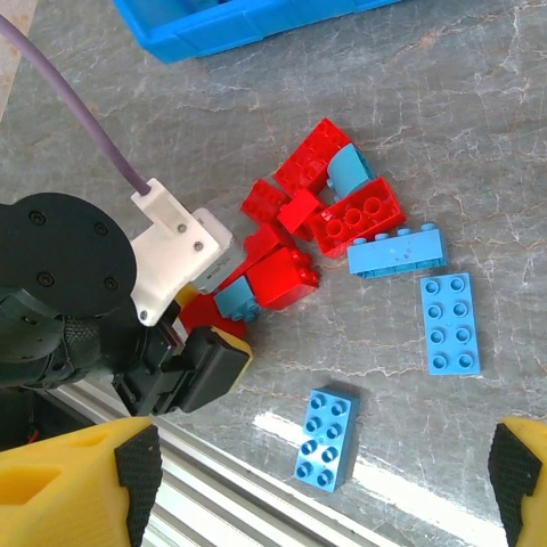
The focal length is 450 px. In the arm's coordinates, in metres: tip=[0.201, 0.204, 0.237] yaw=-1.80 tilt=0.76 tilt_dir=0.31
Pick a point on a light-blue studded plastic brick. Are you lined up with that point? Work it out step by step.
Light-blue studded plastic brick: at (452, 353)
Going straight down, the gripper lands at: (473, 377)
Gap right in the image ≈ -0.011 m
Gap up in the image ≈ 0.016 m
Image right, in the arm's axes = (cos(yaw), sin(yaw)) = (cos(-1.80), sin(-1.80)) = (-0.227, -0.974)
Image up, in the arm's axes = (-sin(yaw), cos(yaw)) = (0.974, -0.227)
Move = gap right · image right + gap up · image up = -0.011 · (-0.227, -0.974) + 0.016 · (0.974, -0.227) = (0.018, 0.007) m
Target = tip + move = (0.201, 0.204) + (0.018, 0.007) = (0.219, 0.211) m
Distance to move = √(0.018² + 0.007²) = 0.019 m
Lined up (within 0.02 m)? 0.019 < 0.02, so yes
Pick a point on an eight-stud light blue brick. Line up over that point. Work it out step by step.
Eight-stud light blue brick: at (410, 251)
Going straight down, the gripper lands at: (473, 377)
Gap right in the image ≈ -0.030 m
Gap up in the image ≈ 0.081 m
Image right, in the arm's axes = (cos(yaw), sin(yaw)) = (cos(-1.80), sin(-1.80)) = (-0.227, -0.974)
Image up, in the arm's axes = (-sin(yaw), cos(yaw)) = (0.974, -0.227)
Move = gap right · image right + gap up · image up = -0.030 · (-0.227, -0.974) + 0.081 · (0.974, -0.227) = (0.086, 0.011) m
Target = tip + move = (0.201, 0.204) + (0.086, 0.011) = (0.287, 0.215) m
Distance to move = √(0.086² + 0.011²) = 0.087 m
Lined up before the move (within 0.02 m)? 0.087 ≥ 0.02, so no
